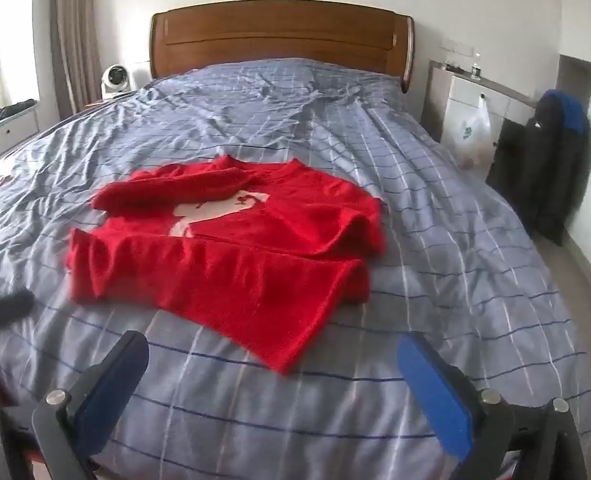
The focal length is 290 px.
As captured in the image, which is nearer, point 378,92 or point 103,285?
point 103,285

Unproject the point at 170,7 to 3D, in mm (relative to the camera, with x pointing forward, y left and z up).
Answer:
(1430, 839, 1661)

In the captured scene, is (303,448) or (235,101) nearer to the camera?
(303,448)

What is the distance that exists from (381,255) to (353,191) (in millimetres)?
141

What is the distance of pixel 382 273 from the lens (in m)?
0.318

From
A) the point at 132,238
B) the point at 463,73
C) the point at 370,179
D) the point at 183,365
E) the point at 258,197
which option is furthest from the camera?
the point at 463,73

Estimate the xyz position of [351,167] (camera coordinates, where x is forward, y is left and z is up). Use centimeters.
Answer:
(52.4, -10.5, 13.4)

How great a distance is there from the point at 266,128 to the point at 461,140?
1.207 m

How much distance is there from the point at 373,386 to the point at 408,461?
73mm

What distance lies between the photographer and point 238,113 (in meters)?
0.891

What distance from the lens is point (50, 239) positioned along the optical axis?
1.085ft

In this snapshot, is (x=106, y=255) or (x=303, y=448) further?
(x=106, y=255)

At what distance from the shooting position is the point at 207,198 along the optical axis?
0.407 meters

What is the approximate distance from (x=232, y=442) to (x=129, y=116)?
1.186 meters

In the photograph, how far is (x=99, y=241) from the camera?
28.1 cm

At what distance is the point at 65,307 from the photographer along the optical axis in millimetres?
243

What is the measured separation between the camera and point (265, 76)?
1.293 m

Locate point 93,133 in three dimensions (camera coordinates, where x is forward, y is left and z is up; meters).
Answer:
(0.780, 0.686, 0.375)

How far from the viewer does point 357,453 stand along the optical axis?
0.567 ft

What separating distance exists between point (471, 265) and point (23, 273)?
603 mm

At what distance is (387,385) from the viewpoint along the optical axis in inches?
8.34

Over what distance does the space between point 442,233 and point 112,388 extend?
0.410m

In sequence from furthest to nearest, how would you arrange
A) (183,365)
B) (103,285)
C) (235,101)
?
(235,101) > (103,285) > (183,365)
